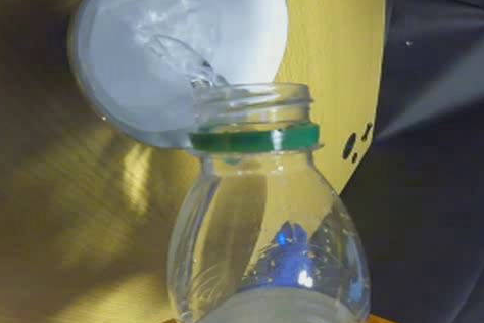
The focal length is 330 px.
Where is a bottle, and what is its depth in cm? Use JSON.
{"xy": [268, 277], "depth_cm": 8.6}
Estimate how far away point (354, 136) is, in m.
0.509
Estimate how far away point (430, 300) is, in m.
0.419
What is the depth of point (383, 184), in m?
0.570
